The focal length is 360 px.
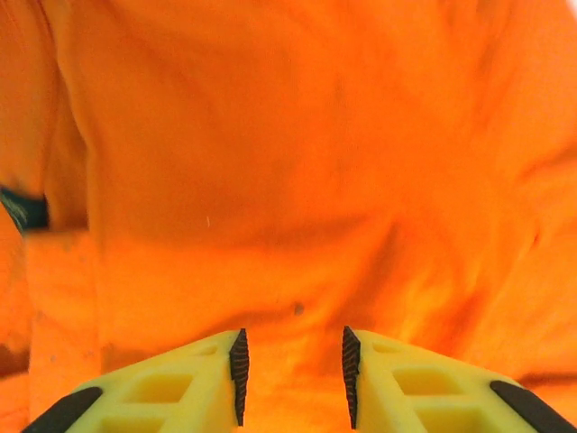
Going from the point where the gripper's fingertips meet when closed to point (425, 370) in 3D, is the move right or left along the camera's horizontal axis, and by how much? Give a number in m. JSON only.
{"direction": "right", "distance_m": 0.026}

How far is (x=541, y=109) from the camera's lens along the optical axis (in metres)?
0.137

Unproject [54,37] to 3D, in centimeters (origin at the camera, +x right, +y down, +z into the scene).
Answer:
(-7.7, -5.9, 11.5)

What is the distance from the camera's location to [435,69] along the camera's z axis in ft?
0.432

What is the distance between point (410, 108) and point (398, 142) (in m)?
0.013

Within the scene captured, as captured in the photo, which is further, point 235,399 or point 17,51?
point 17,51

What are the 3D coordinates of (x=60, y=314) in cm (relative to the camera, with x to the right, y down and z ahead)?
(-8.6, 3.7, 13.2)

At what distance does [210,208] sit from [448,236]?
9.6 cm

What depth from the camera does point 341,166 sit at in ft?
0.443

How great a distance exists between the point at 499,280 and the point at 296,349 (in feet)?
0.300

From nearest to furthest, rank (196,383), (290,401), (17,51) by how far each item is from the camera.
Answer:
(196,383), (17,51), (290,401)

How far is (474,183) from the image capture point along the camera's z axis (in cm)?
14.3

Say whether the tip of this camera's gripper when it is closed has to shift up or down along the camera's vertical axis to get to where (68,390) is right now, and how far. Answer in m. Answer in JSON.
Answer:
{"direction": "down", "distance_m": 0.035}

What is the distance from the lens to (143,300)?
0.423ft

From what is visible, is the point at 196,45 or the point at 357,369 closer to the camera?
the point at 357,369

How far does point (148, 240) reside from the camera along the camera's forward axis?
0.429ft

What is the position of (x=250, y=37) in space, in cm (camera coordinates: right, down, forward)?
(-1.3, -6.2, 12.2)

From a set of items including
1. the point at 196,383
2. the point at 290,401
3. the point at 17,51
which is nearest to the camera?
the point at 196,383

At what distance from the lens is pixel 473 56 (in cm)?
13.3

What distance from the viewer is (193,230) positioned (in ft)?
0.434

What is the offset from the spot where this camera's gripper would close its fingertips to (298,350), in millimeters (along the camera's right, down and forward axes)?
(2, 20, 50)

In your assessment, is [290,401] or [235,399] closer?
[235,399]

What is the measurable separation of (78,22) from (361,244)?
4.91 inches

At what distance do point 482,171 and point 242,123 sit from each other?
0.321 feet

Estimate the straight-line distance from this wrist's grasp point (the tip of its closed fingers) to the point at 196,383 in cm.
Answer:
3.4

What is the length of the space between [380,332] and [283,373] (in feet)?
0.142

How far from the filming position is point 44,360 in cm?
13.6
